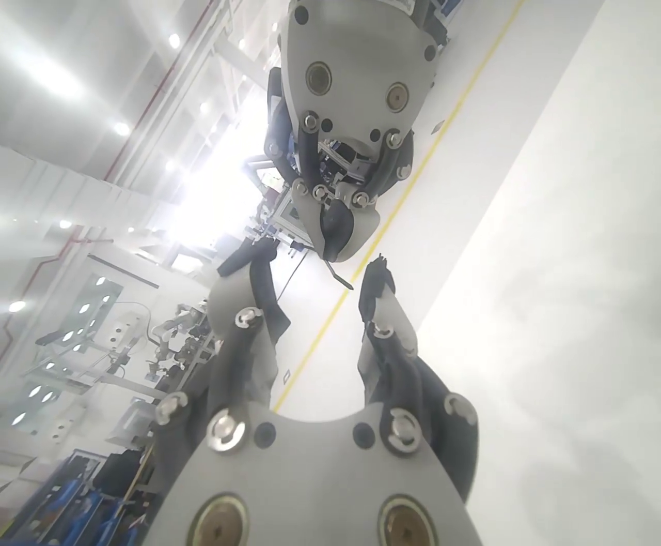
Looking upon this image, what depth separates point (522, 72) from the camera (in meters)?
1.679

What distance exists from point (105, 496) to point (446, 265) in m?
4.932

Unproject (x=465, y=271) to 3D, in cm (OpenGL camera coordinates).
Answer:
(24.2, 0.0, -37.8)

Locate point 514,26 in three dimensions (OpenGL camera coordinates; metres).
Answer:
(1.805, 2.248, -2.115)

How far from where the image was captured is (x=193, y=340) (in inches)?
149.05

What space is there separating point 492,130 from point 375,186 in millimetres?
2125

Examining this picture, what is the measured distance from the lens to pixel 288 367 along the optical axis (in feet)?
8.128

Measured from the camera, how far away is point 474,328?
0.317 metres

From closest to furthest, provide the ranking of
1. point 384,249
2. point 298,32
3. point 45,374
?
point 298,32 → point 384,249 → point 45,374

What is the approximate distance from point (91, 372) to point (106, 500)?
1812 millimetres

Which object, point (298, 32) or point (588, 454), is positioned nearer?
point (298, 32)

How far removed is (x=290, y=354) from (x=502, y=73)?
10.596ft

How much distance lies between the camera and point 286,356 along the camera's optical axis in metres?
2.698

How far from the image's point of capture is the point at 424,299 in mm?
1356

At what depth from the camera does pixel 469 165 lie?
5.370 ft

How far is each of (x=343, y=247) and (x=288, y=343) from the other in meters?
2.892

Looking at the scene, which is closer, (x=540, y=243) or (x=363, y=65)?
(x=363, y=65)

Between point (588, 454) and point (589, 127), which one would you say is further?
point (589, 127)

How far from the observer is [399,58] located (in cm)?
10.5

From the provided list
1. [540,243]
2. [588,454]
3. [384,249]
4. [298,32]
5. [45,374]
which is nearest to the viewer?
[298,32]

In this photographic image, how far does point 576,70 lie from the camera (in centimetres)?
39.3

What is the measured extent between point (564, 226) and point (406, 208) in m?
1.934

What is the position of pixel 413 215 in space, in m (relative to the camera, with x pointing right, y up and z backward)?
(0.795, 0.465, -1.919)
